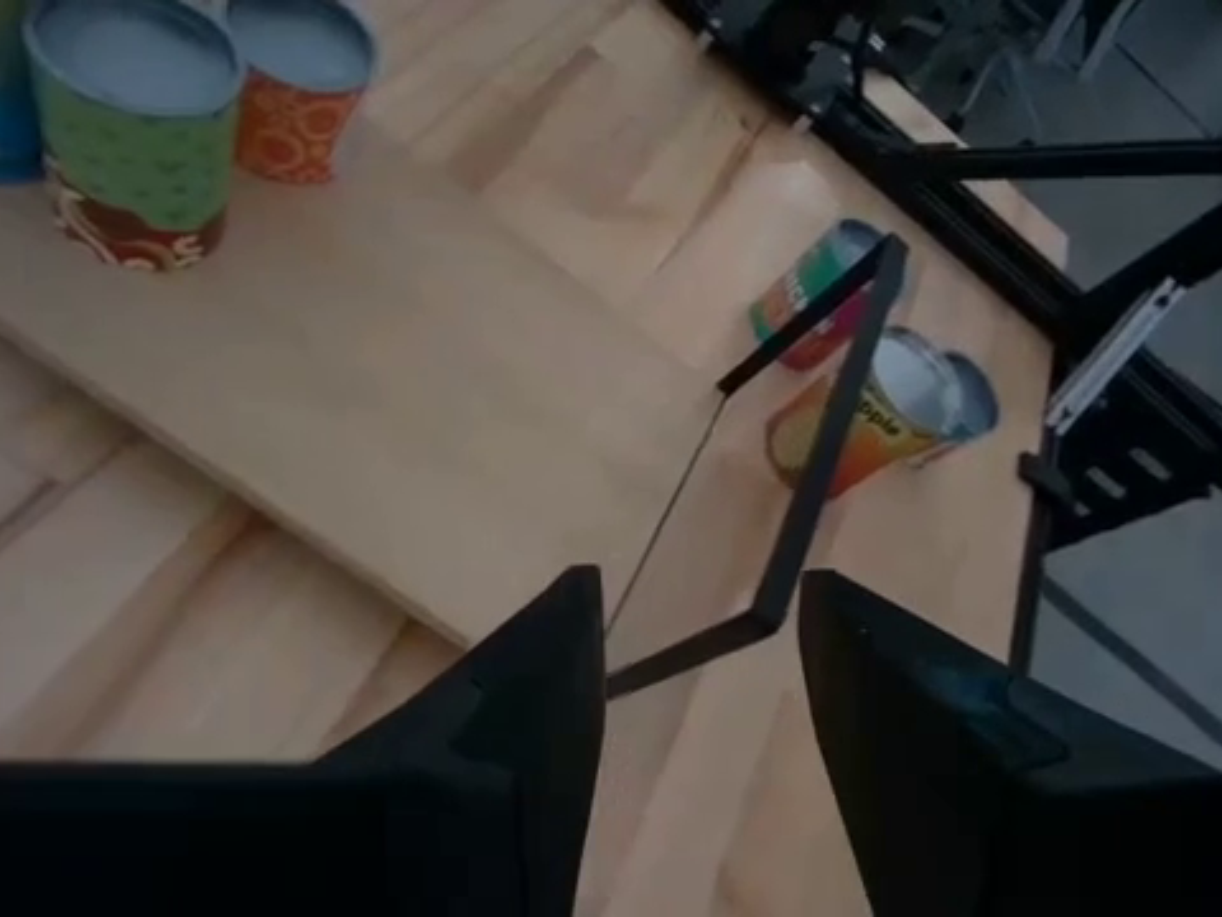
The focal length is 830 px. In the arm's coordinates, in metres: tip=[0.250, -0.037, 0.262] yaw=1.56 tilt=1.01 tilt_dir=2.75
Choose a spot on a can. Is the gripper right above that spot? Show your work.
Can: at (136, 62)
Where the gripper would land: (303, 844)
Offset right in the image ≈ -0.125 m
Offset up in the image ≈ 0.222 m
Image right, in the arm's axes = (cos(yaw), sin(yaw)) = (cos(1.56), sin(1.56)) = (0.011, 1.000)
Image up, in the arm's axes = (-sin(yaw), cos(yaw)) = (-1.000, 0.011)
Move = offset right · image right + offset up · image up = -0.125 · (0.011, 1.000) + 0.222 · (-1.000, 0.011) = (-0.223, -0.123) m
Goal = tip + move = (0.250, -0.037) + (-0.223, -0.123) = (0.027, -0.160) m
Distance to move = √((-0.223)² + (-0.123)²) = 0.255 m
Lined up (within 0.02 m)? 0.255 ≥ 0.02, so no
